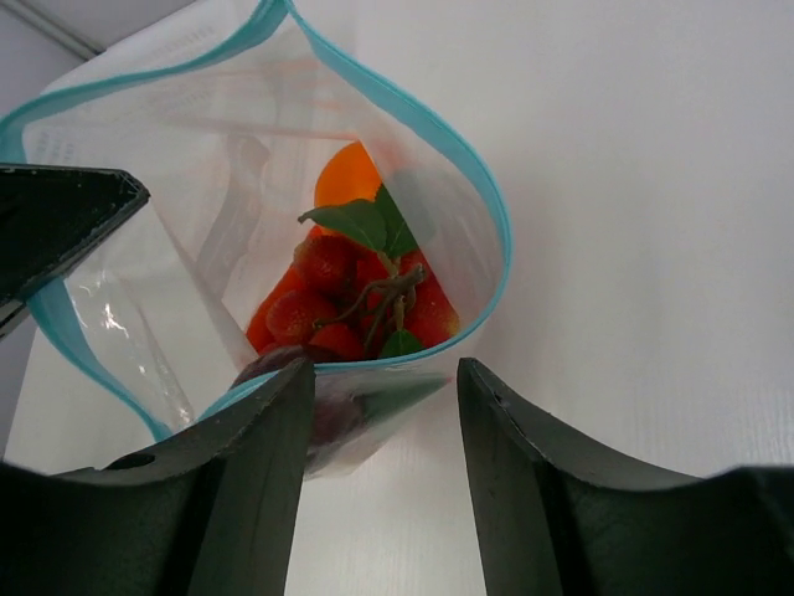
The fake food located at (347,304) lies to the gripper's left.
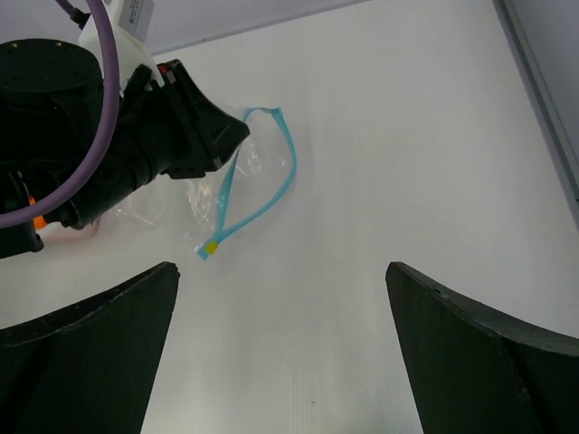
The strip located at (275,200) lies to the gripper's left.
